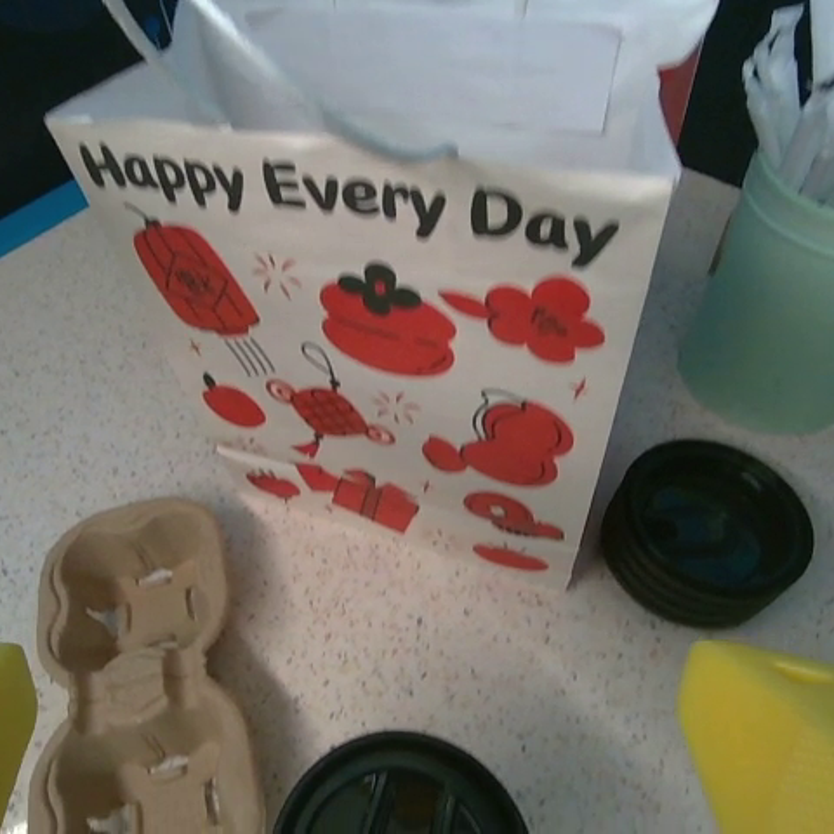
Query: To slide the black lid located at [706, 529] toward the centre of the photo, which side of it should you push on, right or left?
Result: right
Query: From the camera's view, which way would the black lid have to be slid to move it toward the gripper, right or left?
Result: left
